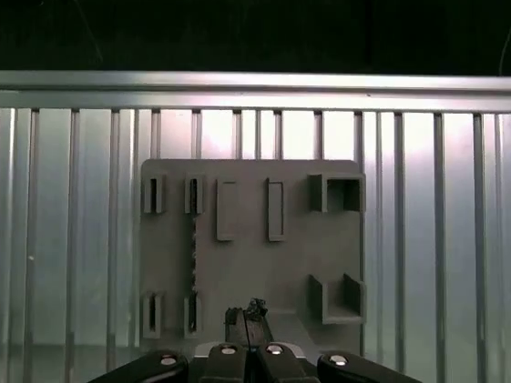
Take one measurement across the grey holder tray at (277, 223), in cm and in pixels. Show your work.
True size ≈ 20.9 cm
Edges: (140, 256), (360, 257)
Size in pixels = √((360 − 140)² + (257 − 256)²) = 220 px
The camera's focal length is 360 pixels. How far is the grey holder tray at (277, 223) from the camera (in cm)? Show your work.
Depth = focal length × true size / size in pixels = 360 × 20.9 / 220 = 34.2 cm
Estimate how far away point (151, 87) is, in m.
0.355
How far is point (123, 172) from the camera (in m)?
0.350
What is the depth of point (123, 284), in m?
0.345
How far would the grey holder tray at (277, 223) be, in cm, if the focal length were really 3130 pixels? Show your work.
Depth = focal length × true size / size in pixels = 3130 × 20.9 / 220 = 297.3 cm
